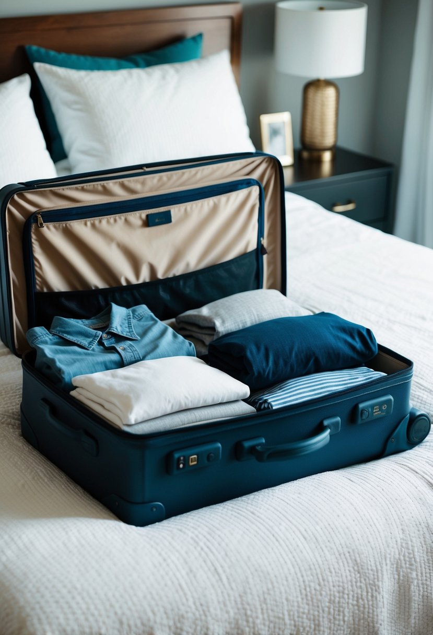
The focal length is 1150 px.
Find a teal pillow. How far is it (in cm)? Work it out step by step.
Position in the image: (105, 63)
Edge pixels: (42, 97), (202, 34)
Size in pixels = sqrt((202 - 42)^2 + (97 - 34)^2) = 172 px
True size ≈ 53.2 cm
Distance = focal length * true size / size in pixels = 1150 * 53.2 / 172 = 355.7 cm
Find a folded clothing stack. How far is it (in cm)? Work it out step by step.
Position in the image: (161, 392)
Edge pixels: (70, 394), (248, 390)
Size in pixels = sqrt((248 - 70)^2 + (394 - 390)^2) = 178 px
True size ≈ 32.6 cm
Distance = focal length * true size / size in pixels = 1150 * 32.6 / 178 = 210.6 cm
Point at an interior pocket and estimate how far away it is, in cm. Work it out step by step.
Position in the image: (145, 250)
Edge pixels: (27, 272), (261, 230)
Size in pixels = sqrt((261 - 27)^2 + (272 - 230)^2) = 238 px
True size ≈ 53.7 cm
Distance = focal length * true size / size in pixels = 1150 * 53.7 / 238 = 259.5 cm
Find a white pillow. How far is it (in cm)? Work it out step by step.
Position in the image: (147, 112)
Edge pixels: (55, 114), (244, 112)
Size in pixels = sqrt((244 - 55)^2 + (114 - 112)^2) = 189 px
True size ≈ 55.4 cm
Distance = focal length * true size / size in pixels = 1150 * 55.4 / 189 = 337.1 cm
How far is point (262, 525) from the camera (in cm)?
203.7
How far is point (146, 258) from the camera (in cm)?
259.1
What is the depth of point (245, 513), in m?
2.063
